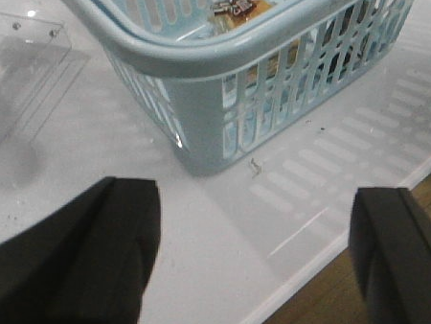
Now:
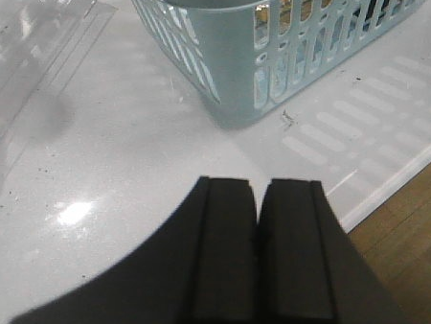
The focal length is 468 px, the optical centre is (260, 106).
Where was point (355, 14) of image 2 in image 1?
[319, 68]
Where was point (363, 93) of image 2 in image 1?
[326, 143]
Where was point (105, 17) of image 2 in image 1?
[80, 64]
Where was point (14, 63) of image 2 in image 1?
out of view
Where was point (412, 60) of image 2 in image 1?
[372, 112]
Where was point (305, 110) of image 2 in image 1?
[271, 159]
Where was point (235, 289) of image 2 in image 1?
on the gripper
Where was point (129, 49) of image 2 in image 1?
[103, 96]
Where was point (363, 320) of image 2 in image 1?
on the gripper
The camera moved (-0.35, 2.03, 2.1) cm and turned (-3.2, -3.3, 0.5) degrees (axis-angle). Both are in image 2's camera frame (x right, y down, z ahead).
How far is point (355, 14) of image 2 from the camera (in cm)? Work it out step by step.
Same point in image 1: (319, 68)
Lens distortion: small
Corrected for the turn = (319, 68) rotated by (3.2, 3.3, -0.5) degrees = (347, 40)
Parallax in y = 40 - 14 = 26 px
Pixels from centre = 40 - 106 = -66 px
Depth = (focal length × move down - pixels from centre × move ahead) / parallax = (468 × 2.03 - (-66) × 2.1) / 26 = (950.04 - (-138.6)) / 26 = 1088.64 / 26 = 41.9 cm
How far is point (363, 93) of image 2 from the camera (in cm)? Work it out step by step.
Same point in image 1: (326, 143)
Lens distortion: small
Corrected for the turn = (326, 143) rotated by (3.2, 3.3, -0.5) degrees = (354, 116)
Parallax in y = 116 - 93 = 23 px
Pixels from centre = 116 - 106 = 10 px
Depth = (focal length × move down - pixels from centre × move ahead) / parallax = (468 × 2.03 - 10 × 2.1) / 23 = (950.04 - 21) / 23 = 929.04 / 23 = 40.4 cm
